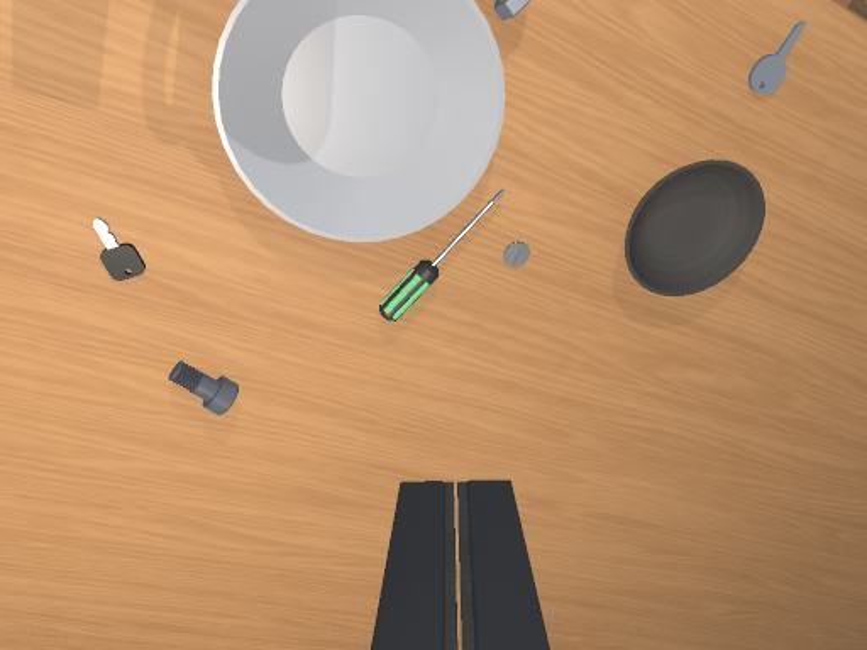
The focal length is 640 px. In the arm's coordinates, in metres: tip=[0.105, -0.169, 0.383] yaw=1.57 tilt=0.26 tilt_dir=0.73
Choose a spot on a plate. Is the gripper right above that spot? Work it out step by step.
Plate: at (359, 110)
Going straight down, the gripper lands at: (356, 113)
Offset right in the picture ≈ 0.002 m
Offset up in the picture ≈ 0.002 m
Picture right, in the arm's axes = (cos(yaw), sin(yaw)) = (cos(1.57), sin(1.57)) = (0.001, 1.000)
Picture up, in the arm's axes = (-sin(yaw), cos(yaw)) = (-1.000, 0.001)
Move = offset right × picture right + offset up × picture up = 0.002 × (0.001, 1.000) + 0.002 × (-1.000, 0.001) = (-0.002, 0.002) m
New position = tip + move = (0.105, -0.169) + (-0.002, 0.002) = (0.103, -0.167) m
Distance to move = √((-0.002)² + 0.002²) = 0.003 m
Lined up (within 0.02 m)? 0.003 < 0.02, so yes
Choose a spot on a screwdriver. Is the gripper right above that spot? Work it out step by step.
Screwdriver: at (422, 275)
Going straight down, the gripper lands at: (356, 113)
Offset right in the picture ≈ 0.031 m
Offset up in the picture ≈ -0.102 m
Picture right, in the arm's axes = (cos(yaw), sin(yaw)) = (cos(1.57), sin(1.57)) = (0.001, 1.000)
Picture up, in the arm's axes = (-sin(yaw), cos(yaw)) = (-1.000, 0.001)
Move = offset right × picture right + offset up × picture up = 0.031 × (0.001, 1.000) + (-0.102) × (-1.000, 0.001) = (0.102, 0.031) m
New position = tip + move = (0.105, -0.169) + (0.102, 0.031) = (0.207, -0.138) m
Distance to move = √(0.102² + 0.031²) = 0.107 m
Lined up (within 0.02 m)? 0.107 ≥ 0.02, so no
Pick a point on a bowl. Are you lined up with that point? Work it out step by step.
Bowl: at (695, 227)
Going straight down, the gripper lands at: (356, 113)
Offset right in the picture ≈ 0.226 m
Offset up in the picture ≈ -0.095 m
Picture right, in the arm's axes = (cos(yaw), sin(yaw)) = (cos(1.57), sin(1.57)) = (0.001, 1.000)
Picture up, in the arm's axes = (-sin(yaw), cos(yaw)) = (-1.000, 0.001)
Move = offset right × picture right + offset up × picture up = 0.226 × (0.001, 1.000) + (-0.095) × (-1.000, 0.001) = (0.095, 0.226) m
New position = tip + move = (0.105, -0.169) + (0.095, 0.226) = (0.200, 0.057) m
Distance to move = √(0.095² + 0.226²) = 0.245 m
Lined up (within 0.02 m)? 0.245 ≥ 0.02, so no
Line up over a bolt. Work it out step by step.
Bolt: at (205, 386)
Going straight down, the gripper lands at: (356, 113)
Offset right in the picture ≈ -0.120 m
Offset up in the picture ≈ -0.167 m
Picture right, in the arm's axes = (cos(yaw), sin(yaw)) = (cos(1.57), sin(1.57)) = (0.001, 1.000)
Picture up, in the arm's axes = (-sin(yaw), cos(yaw)) = (-1.000, 0.001)
Move = offset right × picture right + offset up × picture up = -0.120 × (0.001, 1.000) + (-0.167) × (-1.000, 0.001) = (0.167, -0.120) m
New position = tip + move = (0.105, -0.169) + (0.167, -0.120) = (0.272, -0.289) m
Distance to move = √(0.167² + (-0.120)²) = 0.206 m
Already lined up (within 0.02 m)? 0.206 ≥ 0.02, so no
